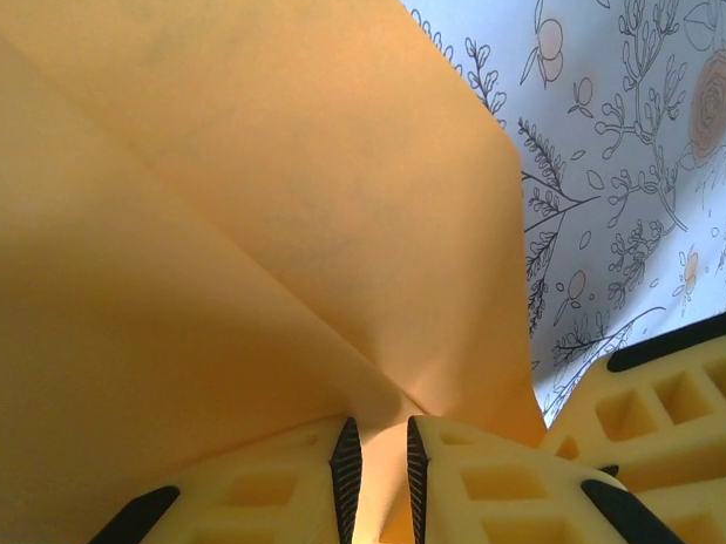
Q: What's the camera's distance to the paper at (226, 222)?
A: About 6.8 centimeters
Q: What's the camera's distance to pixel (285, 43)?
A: About 6.7 centimeters
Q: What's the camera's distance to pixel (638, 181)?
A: About 14.5 centimeters
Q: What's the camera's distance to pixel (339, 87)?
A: About 7.4 centimeters
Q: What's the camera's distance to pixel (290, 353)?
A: About 7.9 centimeters
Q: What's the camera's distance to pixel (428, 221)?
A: About 9.2 centimeters
